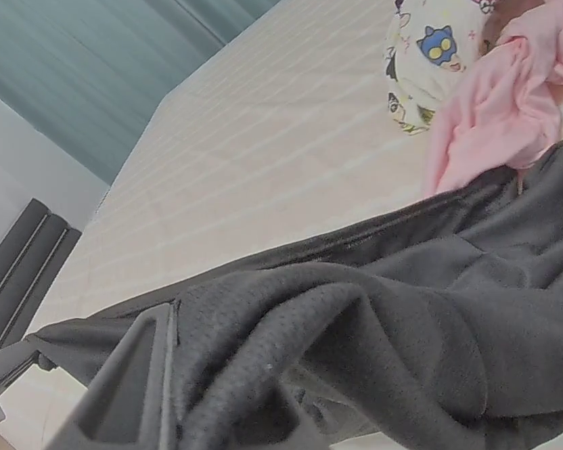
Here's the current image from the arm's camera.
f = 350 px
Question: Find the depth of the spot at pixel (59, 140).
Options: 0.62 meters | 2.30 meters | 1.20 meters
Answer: 2.30 meters

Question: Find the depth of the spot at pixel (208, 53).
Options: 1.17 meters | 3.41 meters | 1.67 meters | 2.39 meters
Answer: 1.67 meters

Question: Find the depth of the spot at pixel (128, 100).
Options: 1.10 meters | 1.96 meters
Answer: 1.96 meters

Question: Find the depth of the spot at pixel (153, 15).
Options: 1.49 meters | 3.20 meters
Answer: 1.49 meters

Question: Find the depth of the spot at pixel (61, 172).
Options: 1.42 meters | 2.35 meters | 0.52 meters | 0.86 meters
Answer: 2.35 meters

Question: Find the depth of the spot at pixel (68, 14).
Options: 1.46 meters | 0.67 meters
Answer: 1.46 meters

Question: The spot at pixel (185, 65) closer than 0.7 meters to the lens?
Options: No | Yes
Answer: No

